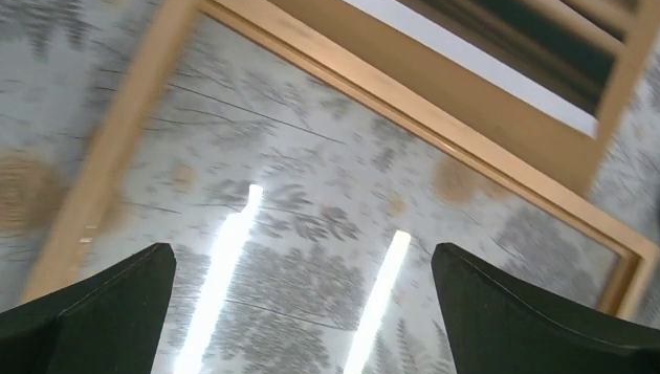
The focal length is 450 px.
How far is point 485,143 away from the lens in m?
0.32

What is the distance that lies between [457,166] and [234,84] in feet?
0.56

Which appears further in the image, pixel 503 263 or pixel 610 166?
pixel 610 166

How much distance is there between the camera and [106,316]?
0.10m

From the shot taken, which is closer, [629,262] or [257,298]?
[257,298]

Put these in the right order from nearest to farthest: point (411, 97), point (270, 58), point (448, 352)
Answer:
point (270, 58) < point (411, 97) < point (448, 352)

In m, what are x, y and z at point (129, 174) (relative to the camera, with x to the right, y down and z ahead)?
(-0.115, -0.007, 0.253)

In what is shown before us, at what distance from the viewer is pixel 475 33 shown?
0.32m

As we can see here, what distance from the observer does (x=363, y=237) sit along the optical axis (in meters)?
0.31

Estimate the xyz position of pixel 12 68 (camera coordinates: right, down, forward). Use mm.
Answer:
(-166, -62, 227)

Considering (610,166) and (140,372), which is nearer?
(140,372)

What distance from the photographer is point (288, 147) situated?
28.5 centimetres

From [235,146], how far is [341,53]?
8.5 centimetres

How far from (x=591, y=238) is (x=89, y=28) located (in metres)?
0.41

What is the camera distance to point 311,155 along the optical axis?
29.1 cm

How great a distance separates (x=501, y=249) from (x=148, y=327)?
0.980 ft

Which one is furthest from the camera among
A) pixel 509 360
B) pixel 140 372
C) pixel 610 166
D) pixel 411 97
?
pixel 610 166

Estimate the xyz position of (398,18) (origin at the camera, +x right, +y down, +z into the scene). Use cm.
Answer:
(4.5, -11.0, 29.7)

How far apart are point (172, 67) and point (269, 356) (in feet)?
0.63

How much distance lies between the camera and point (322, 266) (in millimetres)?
304

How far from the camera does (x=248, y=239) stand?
28.3 cm

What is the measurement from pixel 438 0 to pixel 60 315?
0.973 ft

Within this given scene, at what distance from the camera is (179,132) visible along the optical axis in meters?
0.26
